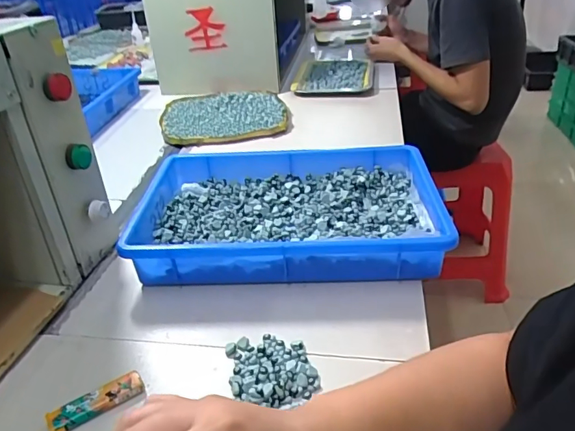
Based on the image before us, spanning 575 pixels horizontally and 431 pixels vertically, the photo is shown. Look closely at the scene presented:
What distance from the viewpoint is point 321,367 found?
0.445m

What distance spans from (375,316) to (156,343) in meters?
0.225

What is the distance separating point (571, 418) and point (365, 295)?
0.320m

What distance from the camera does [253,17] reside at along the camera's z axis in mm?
1082

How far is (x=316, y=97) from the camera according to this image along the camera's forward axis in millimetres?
1129

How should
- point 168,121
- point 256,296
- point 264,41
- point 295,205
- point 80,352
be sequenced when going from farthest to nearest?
point 264,41 → point 168,121 → point 295,205 → point 256,296 → point 80,352

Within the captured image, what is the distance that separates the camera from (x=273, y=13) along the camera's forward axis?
3.556 ft

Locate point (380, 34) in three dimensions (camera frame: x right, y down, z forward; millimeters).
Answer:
(270, -525, 1396)

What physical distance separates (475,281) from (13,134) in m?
1.467

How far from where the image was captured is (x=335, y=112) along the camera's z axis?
45.71 inches

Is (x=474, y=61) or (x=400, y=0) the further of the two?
(x=400, y=0)

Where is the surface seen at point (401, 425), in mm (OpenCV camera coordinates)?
(73, 133, 305)

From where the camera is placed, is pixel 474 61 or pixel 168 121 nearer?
pixel 168 121

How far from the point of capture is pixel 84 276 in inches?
22.53

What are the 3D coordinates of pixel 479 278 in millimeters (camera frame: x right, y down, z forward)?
(633, 207, 1589)

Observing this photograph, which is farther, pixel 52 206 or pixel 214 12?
pixel 214 12

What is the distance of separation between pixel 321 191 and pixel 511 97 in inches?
38.64

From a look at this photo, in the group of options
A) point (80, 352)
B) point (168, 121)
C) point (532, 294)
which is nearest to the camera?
point (80, 352)

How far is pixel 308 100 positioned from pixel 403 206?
0.576 meters

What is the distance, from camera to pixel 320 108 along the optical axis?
114.8 centimetres

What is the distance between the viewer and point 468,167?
142.6 cm

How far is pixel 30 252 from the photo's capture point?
54.0cm

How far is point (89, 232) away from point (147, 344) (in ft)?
0.582
